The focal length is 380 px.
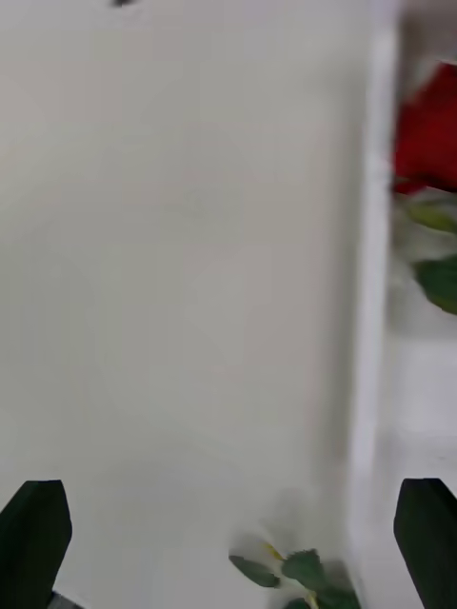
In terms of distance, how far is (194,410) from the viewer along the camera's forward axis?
12.35 inches

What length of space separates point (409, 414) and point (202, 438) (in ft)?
0.525

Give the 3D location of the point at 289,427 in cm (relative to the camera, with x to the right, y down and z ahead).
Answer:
(5.0, 9.2, 28.3)

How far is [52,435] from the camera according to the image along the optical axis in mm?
376

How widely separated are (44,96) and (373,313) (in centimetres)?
38.8

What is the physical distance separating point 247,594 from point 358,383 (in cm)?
20.6

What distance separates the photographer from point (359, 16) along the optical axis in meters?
0.265

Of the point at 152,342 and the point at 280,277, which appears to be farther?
the point at 152,342

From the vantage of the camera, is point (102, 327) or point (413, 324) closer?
point (413, 324)

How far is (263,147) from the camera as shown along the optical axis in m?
0.292

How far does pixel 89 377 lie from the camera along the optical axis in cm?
35.8

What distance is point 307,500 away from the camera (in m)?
0.277

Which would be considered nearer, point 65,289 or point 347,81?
point 347,81

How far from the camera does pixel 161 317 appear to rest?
0.327 metres

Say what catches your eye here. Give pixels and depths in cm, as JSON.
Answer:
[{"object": "leaf sprig", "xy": [297, 569], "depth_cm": 24.9}]

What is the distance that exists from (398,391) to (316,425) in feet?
0.210

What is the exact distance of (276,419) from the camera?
0.287 metres

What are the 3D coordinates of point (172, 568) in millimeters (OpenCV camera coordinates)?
(-44, 229, 322)
